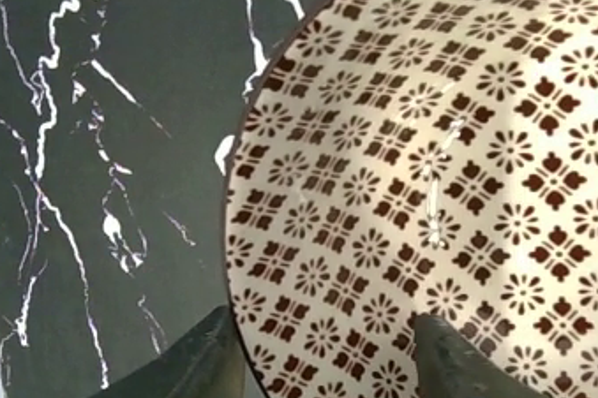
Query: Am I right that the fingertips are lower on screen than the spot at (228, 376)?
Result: No.
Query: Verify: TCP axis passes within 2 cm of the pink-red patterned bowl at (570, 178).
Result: no
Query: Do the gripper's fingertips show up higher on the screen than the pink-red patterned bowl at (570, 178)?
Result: No.
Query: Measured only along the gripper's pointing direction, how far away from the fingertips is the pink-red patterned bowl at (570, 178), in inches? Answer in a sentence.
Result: Depth-wise, along the approach, the pink-red patterned bowl at (570, 178) lies in front of the fingers by 1.0 in.
